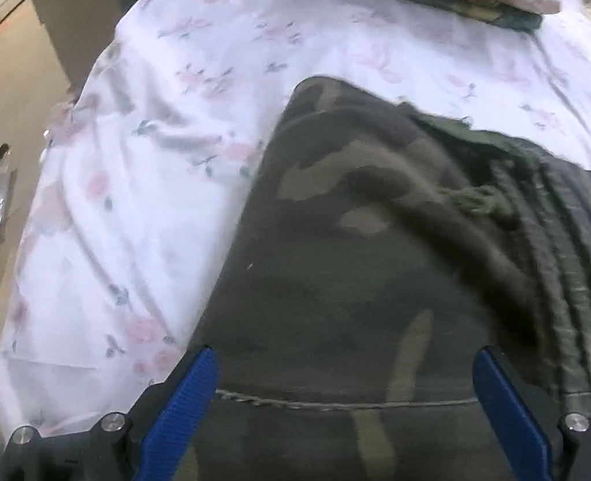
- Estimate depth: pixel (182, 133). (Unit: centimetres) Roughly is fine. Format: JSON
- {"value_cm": 23}
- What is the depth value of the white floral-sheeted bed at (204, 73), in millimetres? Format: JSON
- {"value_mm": 265}
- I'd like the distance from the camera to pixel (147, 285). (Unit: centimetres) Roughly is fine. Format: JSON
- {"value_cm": 18}
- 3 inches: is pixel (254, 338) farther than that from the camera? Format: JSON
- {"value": true}
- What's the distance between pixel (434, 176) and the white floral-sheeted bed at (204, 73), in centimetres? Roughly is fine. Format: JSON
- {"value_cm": 21}
